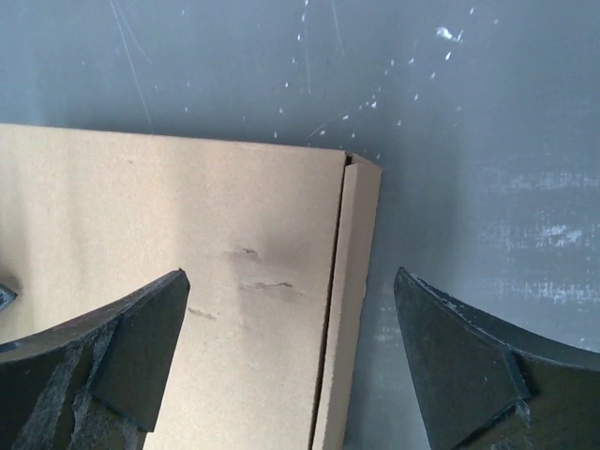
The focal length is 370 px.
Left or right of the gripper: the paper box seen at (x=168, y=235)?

Left.

